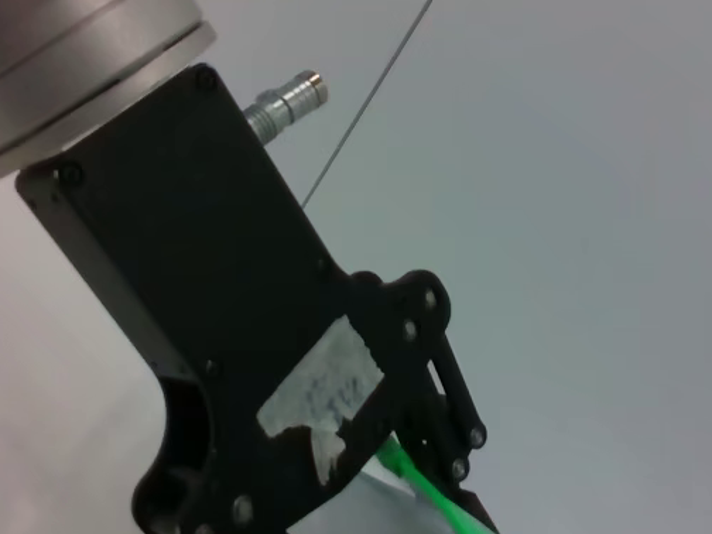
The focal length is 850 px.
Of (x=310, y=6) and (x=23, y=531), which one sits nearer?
(x=23, y=531)

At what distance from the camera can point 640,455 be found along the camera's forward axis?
1.433 feet

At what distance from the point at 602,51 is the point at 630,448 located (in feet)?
0.689

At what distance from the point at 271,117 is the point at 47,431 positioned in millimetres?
258

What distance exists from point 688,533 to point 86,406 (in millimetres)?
295

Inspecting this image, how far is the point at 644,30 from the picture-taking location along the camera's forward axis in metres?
0.449

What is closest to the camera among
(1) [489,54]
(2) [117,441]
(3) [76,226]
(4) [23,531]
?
(3) [76,226]

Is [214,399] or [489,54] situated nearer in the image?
[214,399]

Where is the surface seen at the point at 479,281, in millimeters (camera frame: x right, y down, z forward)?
(73, 9, 503)

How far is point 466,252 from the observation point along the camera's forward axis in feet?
1.672

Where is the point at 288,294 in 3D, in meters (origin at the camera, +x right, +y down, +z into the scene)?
(-0.014, 0.006, 0.173)

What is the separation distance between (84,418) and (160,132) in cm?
28.2

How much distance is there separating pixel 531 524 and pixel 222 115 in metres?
0.374

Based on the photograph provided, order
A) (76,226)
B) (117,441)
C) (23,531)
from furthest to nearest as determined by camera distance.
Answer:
(117,441) > (23,531) > (76,226)

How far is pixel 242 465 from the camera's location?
17.1 centimetres

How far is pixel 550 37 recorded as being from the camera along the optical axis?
483 millimetres

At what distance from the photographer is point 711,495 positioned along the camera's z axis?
41.4 centimetres

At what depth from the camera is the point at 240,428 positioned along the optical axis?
0.170m

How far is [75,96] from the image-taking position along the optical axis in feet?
0.456

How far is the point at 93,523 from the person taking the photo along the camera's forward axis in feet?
1.157

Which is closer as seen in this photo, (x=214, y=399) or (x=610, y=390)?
(x=214, y=399)

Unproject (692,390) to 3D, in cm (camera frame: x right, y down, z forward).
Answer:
(16.5, 6.0, 42.3)

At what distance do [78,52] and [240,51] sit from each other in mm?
519
